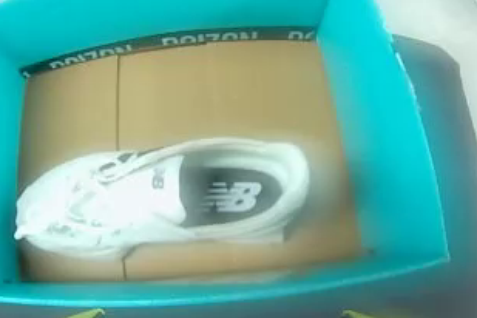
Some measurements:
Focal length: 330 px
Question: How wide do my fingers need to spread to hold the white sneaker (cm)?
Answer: The breadth of the white sneaker is about 7.0cm.

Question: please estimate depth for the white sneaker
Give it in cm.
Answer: The white sneaker has a depth from the camera of 24.9cm.

